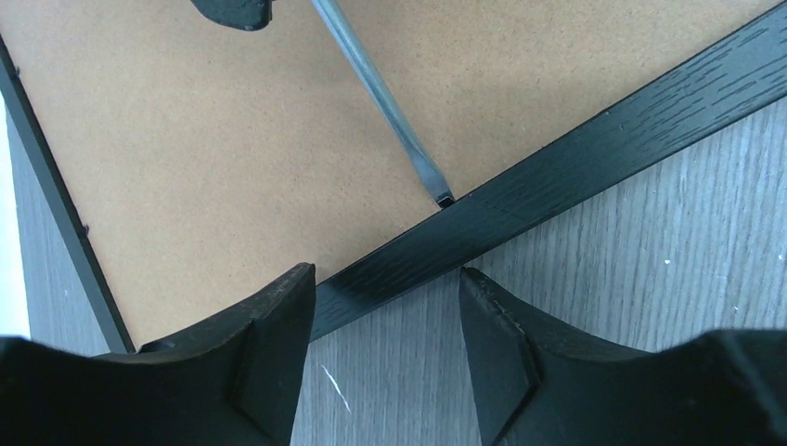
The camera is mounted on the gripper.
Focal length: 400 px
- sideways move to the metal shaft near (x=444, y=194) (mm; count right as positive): 20
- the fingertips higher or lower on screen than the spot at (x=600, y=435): higher
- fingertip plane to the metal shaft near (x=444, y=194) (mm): 14
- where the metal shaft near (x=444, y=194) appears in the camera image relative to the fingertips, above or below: above
